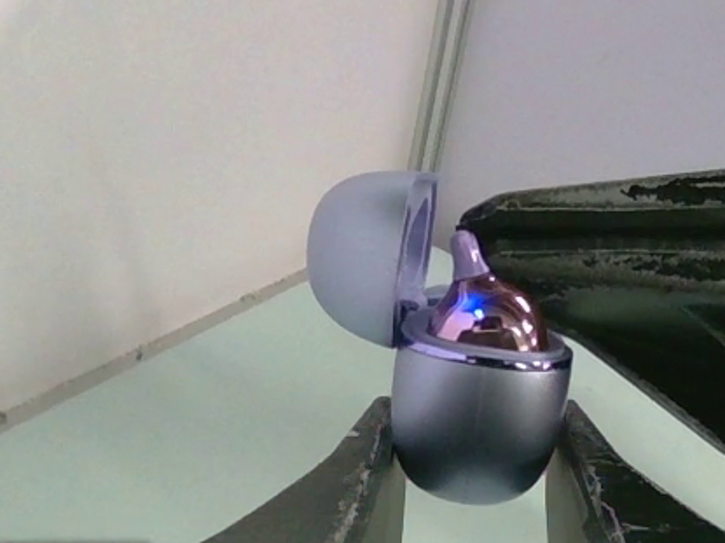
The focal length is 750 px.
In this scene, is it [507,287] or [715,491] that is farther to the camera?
[715,491]

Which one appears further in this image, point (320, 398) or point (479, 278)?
point (320, 398)

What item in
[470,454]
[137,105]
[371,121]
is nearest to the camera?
[470,454]

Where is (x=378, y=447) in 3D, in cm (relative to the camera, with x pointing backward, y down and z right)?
(-11.4, 2.7, 0.3)

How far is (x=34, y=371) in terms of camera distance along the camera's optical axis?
668mm

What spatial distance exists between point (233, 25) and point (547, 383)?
62.0 cm

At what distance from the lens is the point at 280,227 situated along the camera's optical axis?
2.743 feet

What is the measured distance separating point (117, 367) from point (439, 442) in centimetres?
64.8

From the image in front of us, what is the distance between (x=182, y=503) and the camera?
0.59 metres

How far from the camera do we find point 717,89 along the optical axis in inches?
28.85

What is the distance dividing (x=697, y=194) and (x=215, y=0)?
59.6 centimetres

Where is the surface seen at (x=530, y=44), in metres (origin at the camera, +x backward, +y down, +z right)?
(-0.852, -0.258, 0.192)

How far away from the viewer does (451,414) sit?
0.11m

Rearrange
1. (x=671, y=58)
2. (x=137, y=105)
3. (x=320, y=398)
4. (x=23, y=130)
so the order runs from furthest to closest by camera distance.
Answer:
(x=671, y=58) > (x=320, y=398) > (x=137, y=105) > (x=23, y=130)

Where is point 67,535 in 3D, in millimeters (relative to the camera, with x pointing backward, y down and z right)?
(-557, 187, -204)

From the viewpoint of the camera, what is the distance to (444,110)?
37.15 inches

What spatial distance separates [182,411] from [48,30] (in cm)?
31.0

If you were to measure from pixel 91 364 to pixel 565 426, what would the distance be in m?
0.66

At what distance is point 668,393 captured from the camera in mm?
140

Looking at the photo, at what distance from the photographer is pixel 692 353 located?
5.00 inches

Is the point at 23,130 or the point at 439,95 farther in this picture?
the point at 439,95

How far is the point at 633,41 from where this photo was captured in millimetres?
774

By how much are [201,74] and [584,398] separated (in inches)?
18.53
